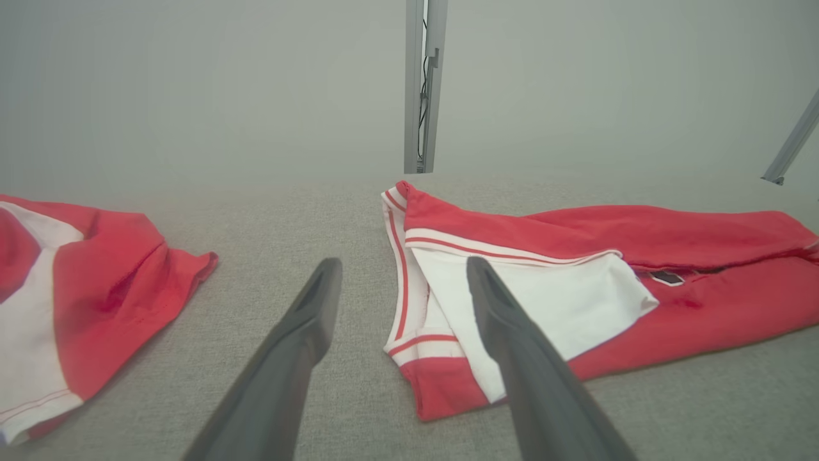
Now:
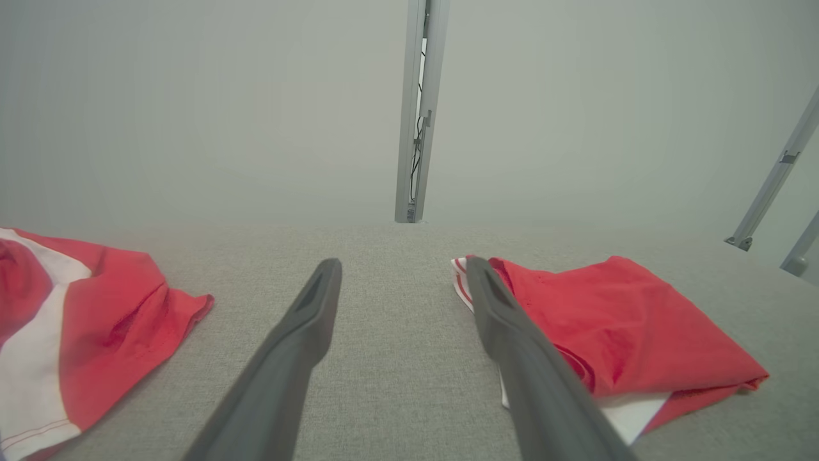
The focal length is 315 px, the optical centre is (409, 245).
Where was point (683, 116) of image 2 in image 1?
[717, 42]
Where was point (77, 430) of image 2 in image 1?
[78, 400]
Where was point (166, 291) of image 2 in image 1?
[166, 251]
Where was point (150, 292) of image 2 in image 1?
[147, 253]
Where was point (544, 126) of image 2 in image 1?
[564, 60]
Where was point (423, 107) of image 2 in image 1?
[428, 47]
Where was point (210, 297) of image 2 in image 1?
[213, 255]
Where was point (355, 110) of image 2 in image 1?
[354, 53]
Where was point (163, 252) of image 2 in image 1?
[162, 214]
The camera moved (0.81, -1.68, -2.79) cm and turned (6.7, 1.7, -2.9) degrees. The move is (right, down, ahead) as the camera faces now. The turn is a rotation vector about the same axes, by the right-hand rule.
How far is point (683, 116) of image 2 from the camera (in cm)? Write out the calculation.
In image 1: (717, 42)
Lens distortion: too large to triangulate
Depth by eye ≈ 71.0 cm
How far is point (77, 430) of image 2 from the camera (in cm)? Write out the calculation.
In image 1: (78, 400)
Lens distortion: too large to triangulate
Depth by eye ≈ 16.8 cm
